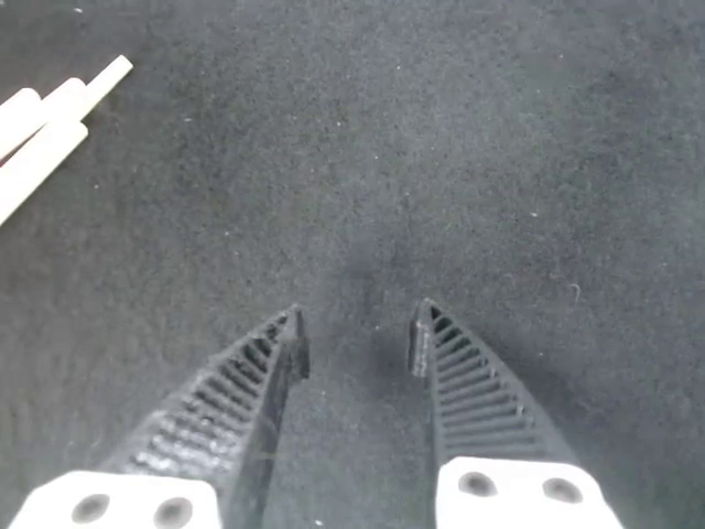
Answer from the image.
- I'm checking: the surface at column 35, row 487 further than 60mm from the camera? True or false?
= true
- Estimate the distance that separates the surface at column 307, row 235 and the surface at column 126, row 161. Answer in mm. No need to be exact. Number only.
= 62
- What's the depth to the surface at column 546, row 430 (mm)? No need to be exact. Number only.
= 88
- What's the distance to the surface at column 264, row 223 from the camera position (mm)? No need to be exact. Number only.
= 150
- distance from camera to the surface at column 307, row 235 (mm)? No need to be exact. Number only.
= 148
- I want to know how far the surface at column 60, row 390 is from the camera. Answer in mm. No need to be exact. Number only.
= 148
- Measure the surface at column 60, row 390 to the surface at column 35, row 487, straight line. Answer in mm. No need to be exact. Number only.
= 28
